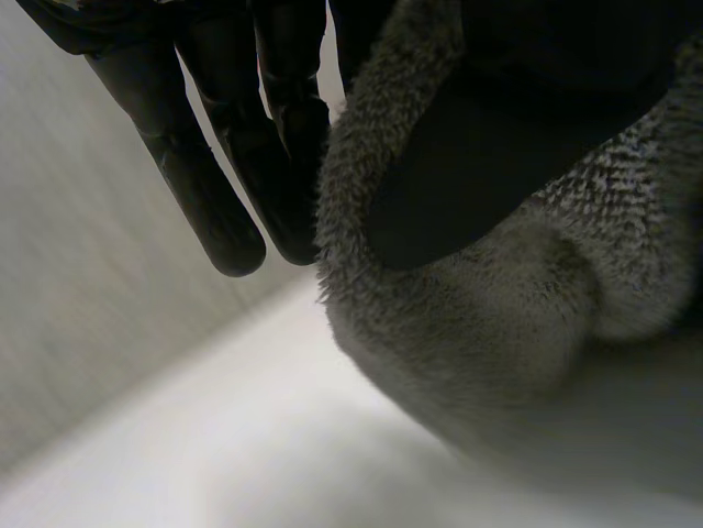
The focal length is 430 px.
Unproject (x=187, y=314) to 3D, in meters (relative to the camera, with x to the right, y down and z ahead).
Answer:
(-0.203, 0.057, 0.528)

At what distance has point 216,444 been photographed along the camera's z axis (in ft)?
1.053

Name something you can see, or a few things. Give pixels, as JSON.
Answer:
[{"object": "towel", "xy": [472, 320]}]

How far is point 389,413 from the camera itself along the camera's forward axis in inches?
10.18

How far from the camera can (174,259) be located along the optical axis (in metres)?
0.520

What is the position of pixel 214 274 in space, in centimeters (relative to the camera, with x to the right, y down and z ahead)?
(-17.5, 0.9, 54.6)

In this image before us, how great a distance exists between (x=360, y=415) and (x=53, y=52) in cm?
49.3

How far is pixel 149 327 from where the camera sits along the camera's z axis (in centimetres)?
50.6

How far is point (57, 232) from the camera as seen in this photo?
0.457 metres

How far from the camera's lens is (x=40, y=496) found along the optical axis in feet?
1.272

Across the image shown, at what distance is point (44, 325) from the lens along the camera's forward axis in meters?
0.451

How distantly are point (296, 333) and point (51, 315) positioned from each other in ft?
0.858

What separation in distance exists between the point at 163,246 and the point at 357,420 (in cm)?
35.7

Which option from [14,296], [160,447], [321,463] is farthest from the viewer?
[14,296]

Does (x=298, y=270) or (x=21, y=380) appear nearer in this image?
(x=21, y=380)

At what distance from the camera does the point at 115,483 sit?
0.340 meters

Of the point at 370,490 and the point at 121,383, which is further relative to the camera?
the point at 121,383

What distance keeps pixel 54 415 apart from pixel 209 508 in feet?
1.010
